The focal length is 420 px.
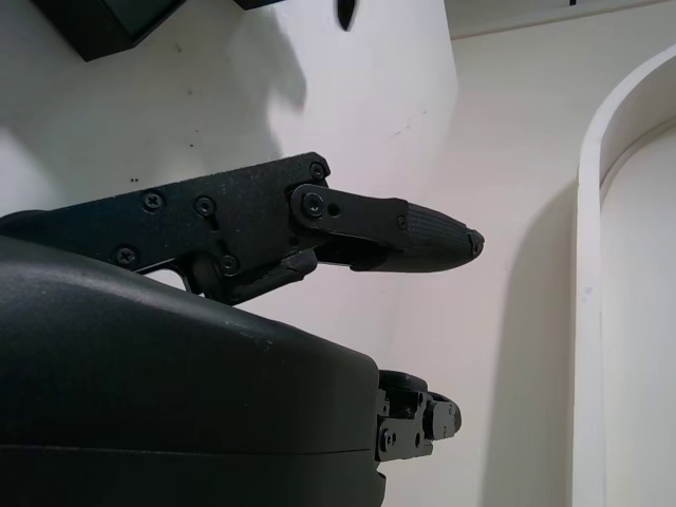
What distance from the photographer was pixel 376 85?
0.532 meters

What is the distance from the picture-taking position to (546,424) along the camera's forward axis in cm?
89.6

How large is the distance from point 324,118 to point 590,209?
1.959 feet

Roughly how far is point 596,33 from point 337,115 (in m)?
1.270

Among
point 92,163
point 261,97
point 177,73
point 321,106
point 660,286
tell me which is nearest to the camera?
point 92,163

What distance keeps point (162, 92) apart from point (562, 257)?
102.3 centimetres

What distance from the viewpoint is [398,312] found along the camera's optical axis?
68.7 cm

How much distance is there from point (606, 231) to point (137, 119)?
1.012m

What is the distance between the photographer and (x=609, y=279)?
2.946ft

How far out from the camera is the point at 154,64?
0.800ft

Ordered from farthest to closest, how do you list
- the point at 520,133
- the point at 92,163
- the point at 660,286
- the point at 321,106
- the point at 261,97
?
1. the point at 520,133
2. the point at 660,286
3. the point at 321,106
4. the point at 261,97
5. the point at 92,163

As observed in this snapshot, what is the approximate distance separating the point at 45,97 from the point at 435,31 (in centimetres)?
70.3

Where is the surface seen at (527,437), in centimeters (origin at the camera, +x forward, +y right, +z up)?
(90.1, 39.5, -40.1)

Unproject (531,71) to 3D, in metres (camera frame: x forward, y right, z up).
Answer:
(1.318, 0.592, 0.586)

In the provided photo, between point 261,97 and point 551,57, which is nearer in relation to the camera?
point 261,97

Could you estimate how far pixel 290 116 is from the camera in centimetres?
37.3

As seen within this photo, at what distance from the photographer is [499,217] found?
3.752ft

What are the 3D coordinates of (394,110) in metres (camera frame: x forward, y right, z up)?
(0.597, 0.069, 0.207)

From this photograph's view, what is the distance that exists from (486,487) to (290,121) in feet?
2.896

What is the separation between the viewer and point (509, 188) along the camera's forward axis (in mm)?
1169

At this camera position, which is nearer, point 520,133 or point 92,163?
point 92,163

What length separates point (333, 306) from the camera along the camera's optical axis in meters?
0.479

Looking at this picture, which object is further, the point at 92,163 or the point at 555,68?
the point at 555,68
